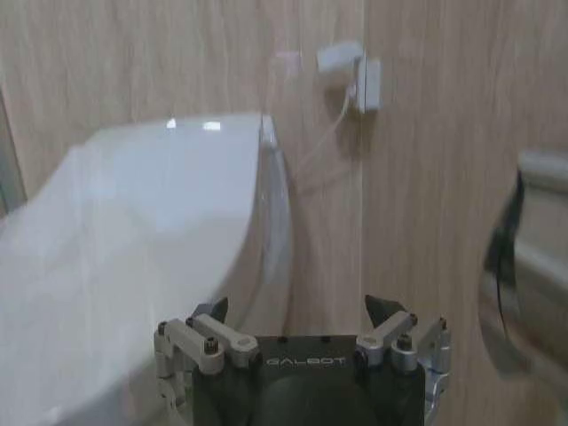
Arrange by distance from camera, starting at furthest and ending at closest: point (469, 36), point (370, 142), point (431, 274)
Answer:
point (370, 142) > point (431, 274) > point (469, 36)

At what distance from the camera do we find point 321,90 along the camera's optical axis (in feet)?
2.841

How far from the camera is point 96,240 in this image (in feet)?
1.278

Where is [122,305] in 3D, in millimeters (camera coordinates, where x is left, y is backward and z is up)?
(171, -299, -71)

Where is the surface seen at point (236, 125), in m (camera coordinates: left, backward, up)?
(0.101, -0.581, 0.136)

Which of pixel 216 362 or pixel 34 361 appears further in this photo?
pixel 34 361

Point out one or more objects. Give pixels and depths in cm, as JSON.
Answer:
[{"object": "wall socket", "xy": [372, 85], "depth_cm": 72.9}, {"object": "lid", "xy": [133, 240], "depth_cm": 38.2}]

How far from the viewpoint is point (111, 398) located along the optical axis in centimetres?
22.3

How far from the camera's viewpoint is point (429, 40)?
485mm

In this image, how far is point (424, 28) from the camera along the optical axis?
0.500 m

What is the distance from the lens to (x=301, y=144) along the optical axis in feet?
2.925

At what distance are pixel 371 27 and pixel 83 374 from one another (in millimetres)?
812

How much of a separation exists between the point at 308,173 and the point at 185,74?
16.80 inches

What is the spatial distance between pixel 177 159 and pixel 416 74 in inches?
18.04

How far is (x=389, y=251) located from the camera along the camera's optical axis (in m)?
0.710

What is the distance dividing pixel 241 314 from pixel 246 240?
0.235 ft

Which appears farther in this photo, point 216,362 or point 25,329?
point 25,329

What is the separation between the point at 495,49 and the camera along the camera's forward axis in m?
0.341
